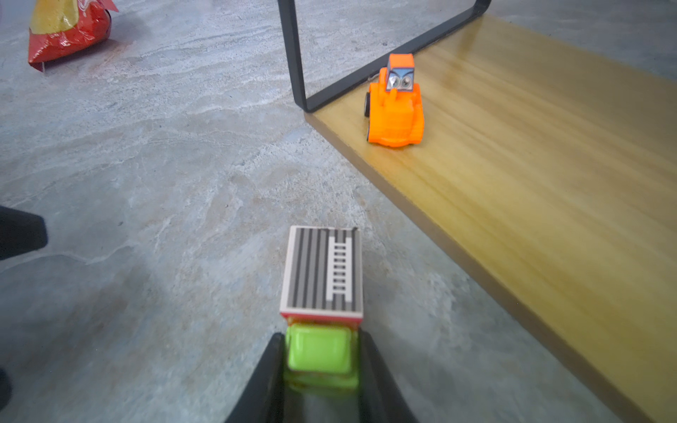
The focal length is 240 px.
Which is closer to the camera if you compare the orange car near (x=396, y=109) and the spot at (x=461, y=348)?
spot at (x=461, y=348)

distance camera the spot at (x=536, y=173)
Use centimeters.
12.5

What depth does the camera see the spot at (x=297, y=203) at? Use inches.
5.4

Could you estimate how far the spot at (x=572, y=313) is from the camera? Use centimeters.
9.2

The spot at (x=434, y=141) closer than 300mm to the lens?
Yes

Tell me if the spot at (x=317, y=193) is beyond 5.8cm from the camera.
Yes

